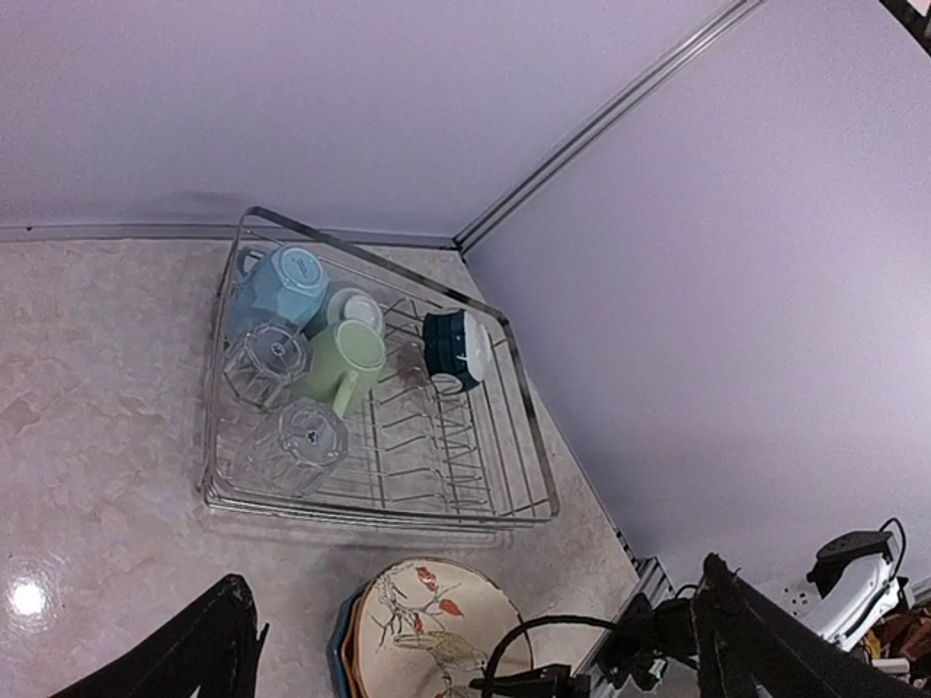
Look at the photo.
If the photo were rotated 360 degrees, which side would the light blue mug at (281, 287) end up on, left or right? left
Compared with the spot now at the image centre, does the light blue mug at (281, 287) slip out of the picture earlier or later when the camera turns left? later
